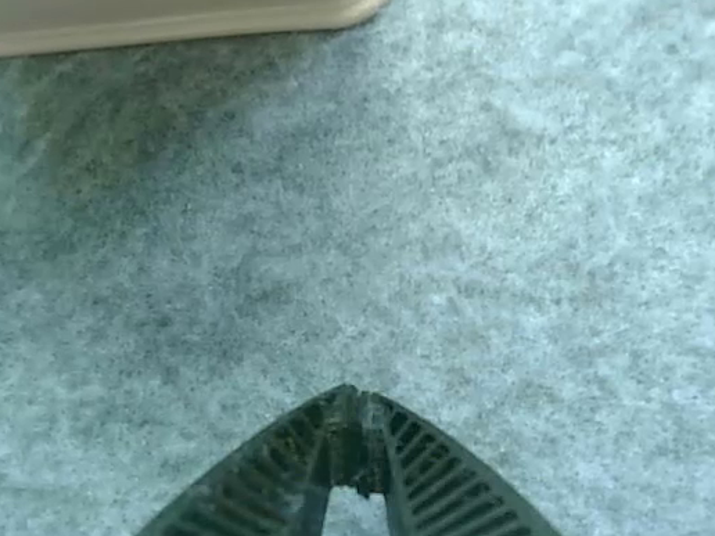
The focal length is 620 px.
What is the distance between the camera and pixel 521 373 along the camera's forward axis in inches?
5.68

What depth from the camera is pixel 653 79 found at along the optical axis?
0.520ft

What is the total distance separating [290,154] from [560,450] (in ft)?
0.342

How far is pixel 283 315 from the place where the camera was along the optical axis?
0.162 meters

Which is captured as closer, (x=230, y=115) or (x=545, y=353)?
(x=545, y=353)

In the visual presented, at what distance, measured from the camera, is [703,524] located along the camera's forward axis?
0.127m

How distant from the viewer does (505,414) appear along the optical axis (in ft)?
0.468

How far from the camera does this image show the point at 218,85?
188 mm

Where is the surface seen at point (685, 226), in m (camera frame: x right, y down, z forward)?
(0.078, -0.010, 0.146)

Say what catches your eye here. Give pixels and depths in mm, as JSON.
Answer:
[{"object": "basket", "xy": [178, 3], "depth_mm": 186}]

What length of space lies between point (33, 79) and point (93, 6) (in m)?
0.033

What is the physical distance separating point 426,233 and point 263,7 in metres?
0.082

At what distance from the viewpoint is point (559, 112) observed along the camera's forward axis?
0.162 m

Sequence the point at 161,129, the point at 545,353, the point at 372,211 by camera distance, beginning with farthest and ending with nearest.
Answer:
the point at 161,129 > the point at 372,211 > the point at 545,353

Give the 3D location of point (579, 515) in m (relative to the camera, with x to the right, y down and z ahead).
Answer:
(0.049, 0.054, 0.133)

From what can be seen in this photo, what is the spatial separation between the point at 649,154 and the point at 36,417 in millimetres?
171

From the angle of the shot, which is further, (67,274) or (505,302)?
(67,274)

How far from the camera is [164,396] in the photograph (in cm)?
16.3
